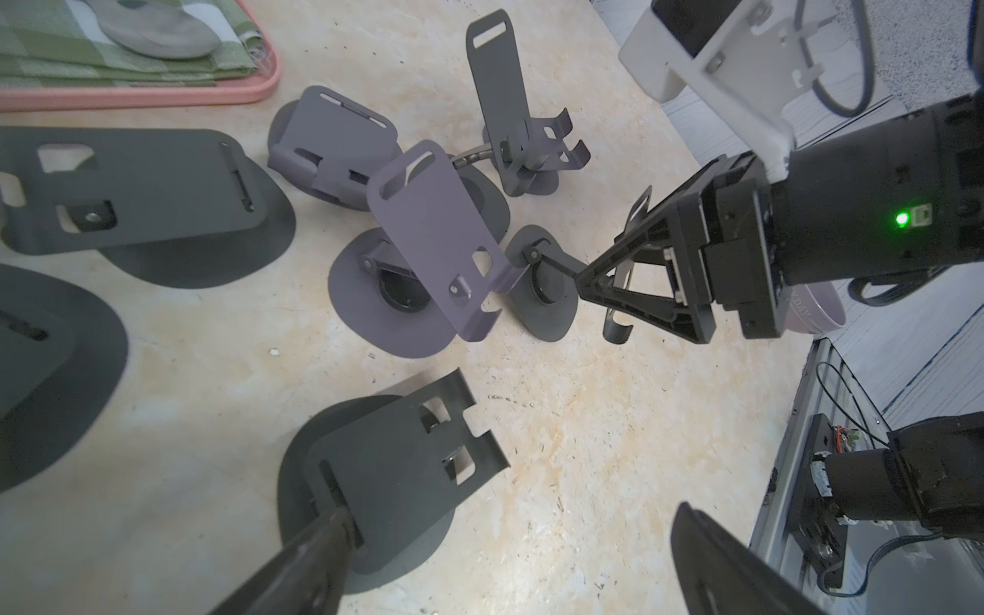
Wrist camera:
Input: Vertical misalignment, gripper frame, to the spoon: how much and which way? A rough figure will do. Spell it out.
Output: Up by five inches.
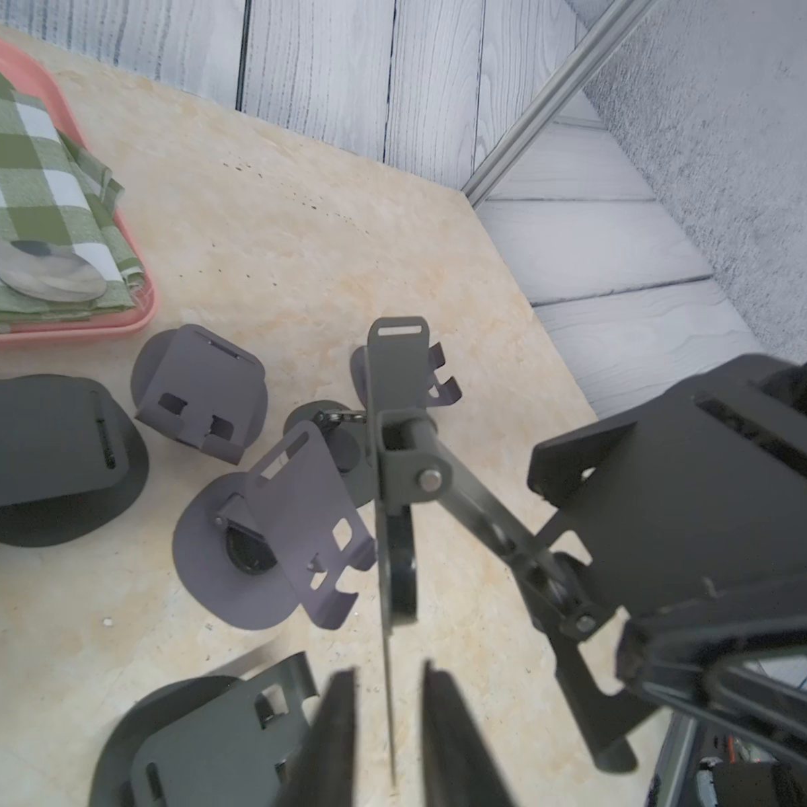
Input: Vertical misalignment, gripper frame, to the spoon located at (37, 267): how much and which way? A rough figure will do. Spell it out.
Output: Up by two inches.
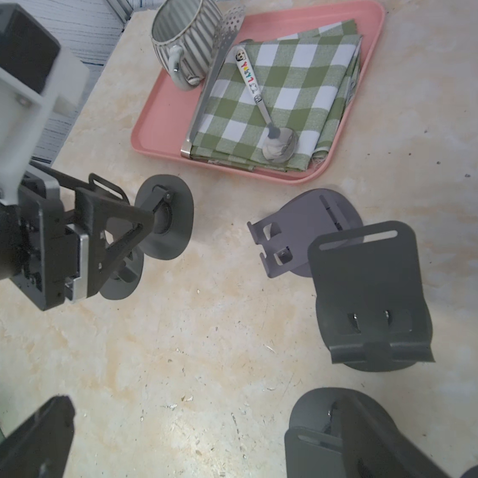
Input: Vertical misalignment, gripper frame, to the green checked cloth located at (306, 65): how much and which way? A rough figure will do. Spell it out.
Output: Up by four inches.
